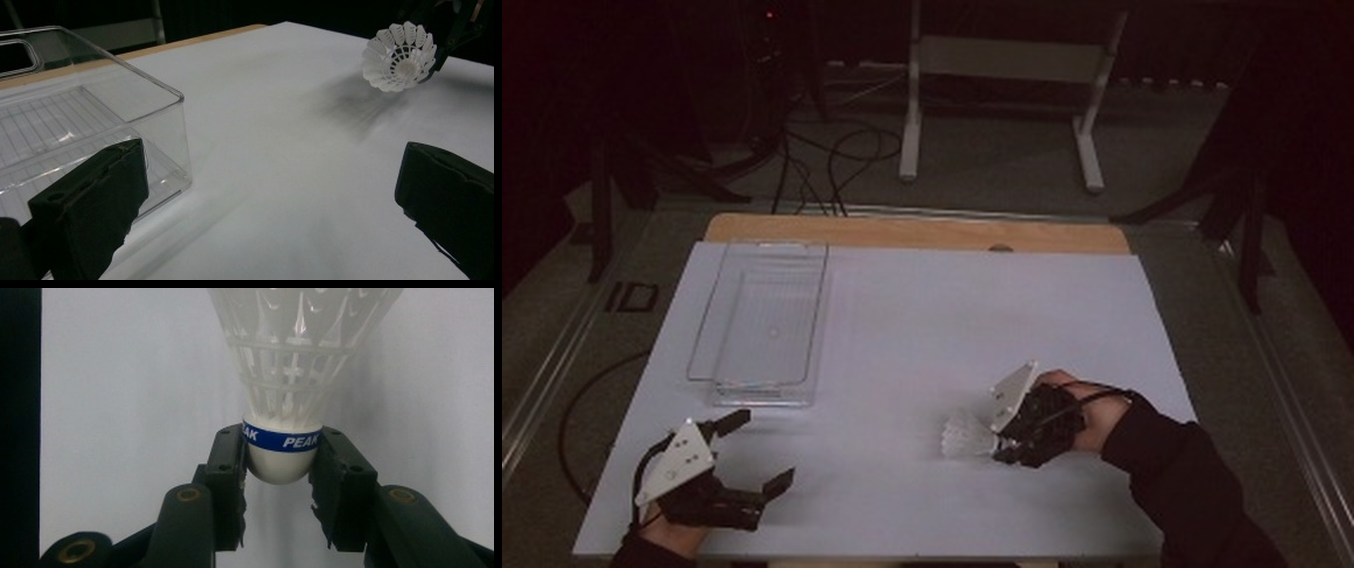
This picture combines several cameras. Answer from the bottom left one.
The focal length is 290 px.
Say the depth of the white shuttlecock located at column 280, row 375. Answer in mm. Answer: 62 mm.
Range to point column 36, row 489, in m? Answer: 0.155 m.
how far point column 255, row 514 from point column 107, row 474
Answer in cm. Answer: 8.0 cm.
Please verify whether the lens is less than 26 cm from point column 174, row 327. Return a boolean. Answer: True
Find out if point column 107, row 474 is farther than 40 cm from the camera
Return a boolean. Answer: False
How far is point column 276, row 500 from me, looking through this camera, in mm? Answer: 147 mm.
